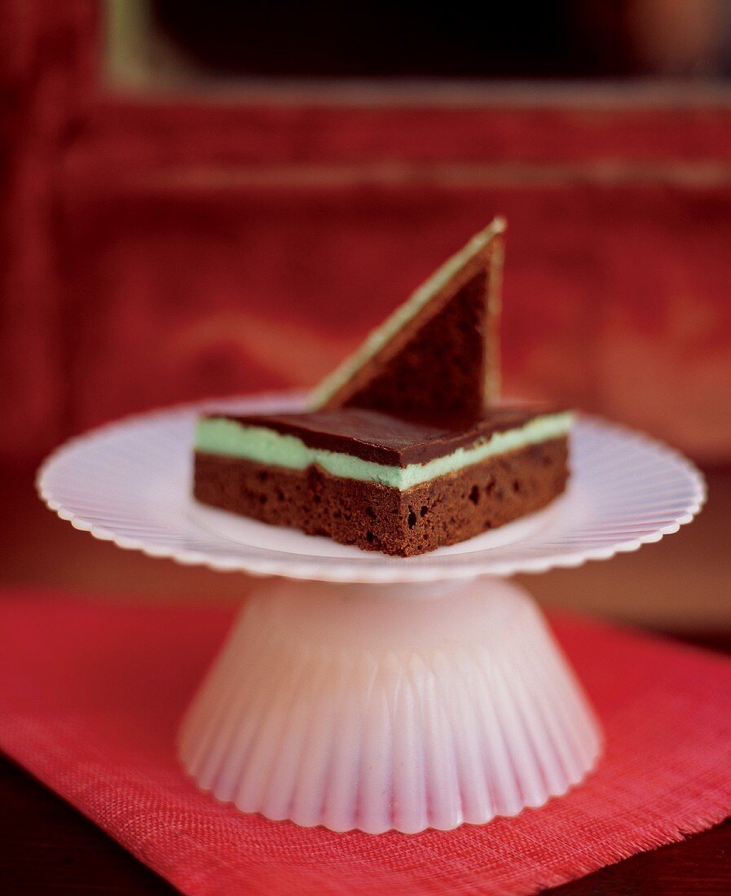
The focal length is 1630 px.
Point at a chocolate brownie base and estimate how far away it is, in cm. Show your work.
Pixel: (388, 505)
Endpoints: (199, 500), (562, 489)
Apparent size = √((562 − 199)² + (500 − 489)²) = 363 px
Real size ≈ 8.8 cm
Distance = focal length × real size / apparent size = 1630 × 8.8 / 363 = 39.5 cm
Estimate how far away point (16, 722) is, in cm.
42.1
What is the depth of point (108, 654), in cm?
47.3
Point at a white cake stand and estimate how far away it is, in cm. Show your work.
Pixel: (379, 633)
Endpoints: (46, 502), (571, 673)
Apparent size = √((571 − 46)² + (673 − 502)²) = 552 px
Real size ≈ 13.2 cm
Distance = focal length × real size / apparent size = 1630 × 13.2 / 552 = 39.0 cm
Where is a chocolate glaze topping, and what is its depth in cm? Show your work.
Pixel: (390, 432)
Endpoints: (213, 415), (554, 410)
Apparent size = √((554 − 213)² + (415 − 410)²) = 341 px
Real size ≈ 8.2 cm
Distance = focal length × real size / apparent size = 1630 × 8.2 / 341 = 39.2 cm
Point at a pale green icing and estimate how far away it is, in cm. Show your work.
Pixel: (357, 466)
Endpoints: (198, 450), (570, 428)
Apparent size = √((570 − 198)² + (450 − 428)²) = 373 px
Real size ≈ 9.2 cm
Distance = focal length × real size / apparent size = 1630 × 9.2 / 373 = 40.2 cm
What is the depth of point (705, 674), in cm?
45.8
